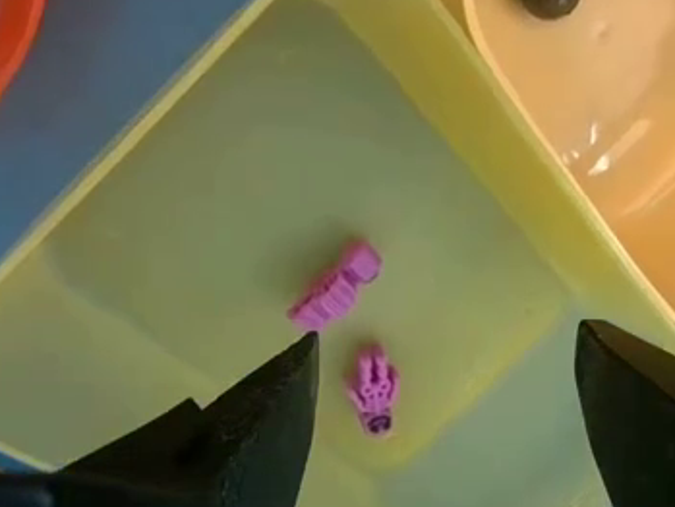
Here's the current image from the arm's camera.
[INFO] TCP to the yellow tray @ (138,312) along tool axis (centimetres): 8.0
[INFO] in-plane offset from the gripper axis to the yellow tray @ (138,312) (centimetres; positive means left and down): [8.5, 3.3]
